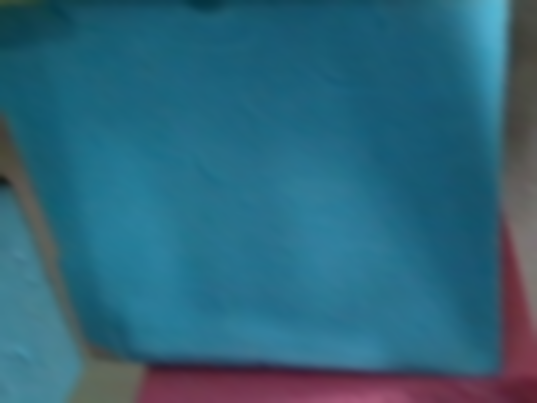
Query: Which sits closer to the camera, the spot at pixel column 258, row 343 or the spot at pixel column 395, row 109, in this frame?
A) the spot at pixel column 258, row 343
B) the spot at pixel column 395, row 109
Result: B
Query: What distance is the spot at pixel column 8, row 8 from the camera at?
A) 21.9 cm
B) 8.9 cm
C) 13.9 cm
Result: B
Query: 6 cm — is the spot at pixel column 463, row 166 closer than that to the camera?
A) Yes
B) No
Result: B
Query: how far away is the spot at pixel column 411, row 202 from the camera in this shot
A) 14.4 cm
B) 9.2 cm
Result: B
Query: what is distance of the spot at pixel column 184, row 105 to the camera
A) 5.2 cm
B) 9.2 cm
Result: B
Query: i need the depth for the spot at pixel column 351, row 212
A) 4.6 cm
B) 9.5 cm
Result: B
